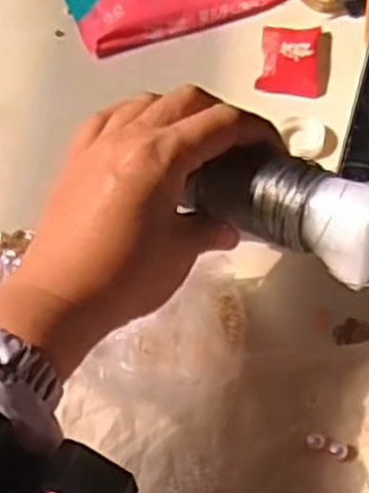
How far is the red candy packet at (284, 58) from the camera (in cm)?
55.4
